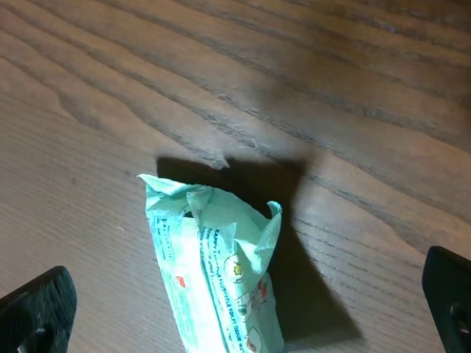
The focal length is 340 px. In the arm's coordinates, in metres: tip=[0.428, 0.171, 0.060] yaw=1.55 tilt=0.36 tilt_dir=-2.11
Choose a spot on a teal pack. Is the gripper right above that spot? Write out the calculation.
Teal pack: pixel (214, 236)
Spot straight below the gripper: (281, 208)
Gap right in the picture ≈ -0.021 m
Gap up in the picture ≈ -0.004 m
Picture right, in the arm's axes = (cos(yaw), sin(yaw)) = (cos(1.55), sin(1.55)) = (0.021, 1.000)
Picture up, in the arm's axes = (-sin(yaw), cos(yaw)) = (-1.000, 0.021)
Move = gap right × picture right + gap up × picture up = -0.021 × (0.021, 1.000) + (-0.004) × (-1.000, 0.021) = (0.004, -0.021) m
Goal = tip + move = (0.428, 0.171) + (0.004, -0.021) = (0.432, 0.150) m
Distance to move = √(0.004² + (-0.021)²) = 0.021 m
Lined up (within 0.02 m)? 0.021 ≥ 0.02, so no
